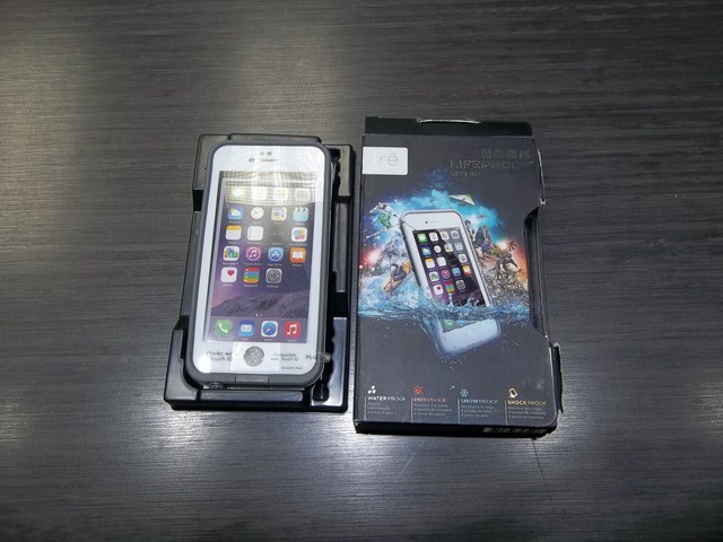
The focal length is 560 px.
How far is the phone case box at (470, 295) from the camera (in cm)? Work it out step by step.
Opposite edges: (462, 120), (457, 436)
Real size ≈ 18.5 cm
Apparent size = sqrt((462 - 457)^2 + (436 - 120)^2) = 316 px
Distance = focal length * real size / apparent size = 560 * 18.5 / 316 = 32.8 cm
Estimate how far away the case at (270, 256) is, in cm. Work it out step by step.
Opposite edges: (262, 135), (255, 409)
Real size ≈ 16.3 cm
Apparent size = sqrt((262 - 255)^2 + (409 - 135)^2) = 274 px
Distance = focal length * real size / apparent size = 560 * 16.3 / 274 = 33.3 cm
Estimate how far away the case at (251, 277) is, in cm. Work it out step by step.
Opposite edges: (266, 139), (258, 385)
Real size ≈ 14.4 cm
Apparent size = sqrt((266 - 258)^2 + (385 - 139)^2) = 246 px
Distance = focal length * real size / apparent size = 560 * 14.4 / 246 = 32.8 cm
